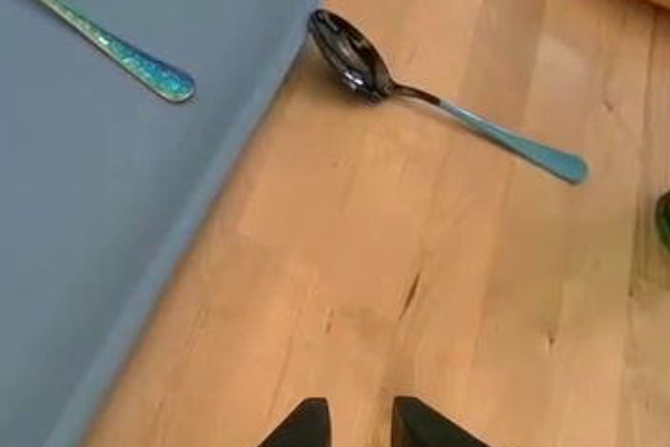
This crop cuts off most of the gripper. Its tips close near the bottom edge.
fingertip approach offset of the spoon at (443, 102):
30.6 centimetres
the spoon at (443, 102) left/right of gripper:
right
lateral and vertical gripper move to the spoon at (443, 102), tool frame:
8.0 centimetres right, 5.1 centimetres up
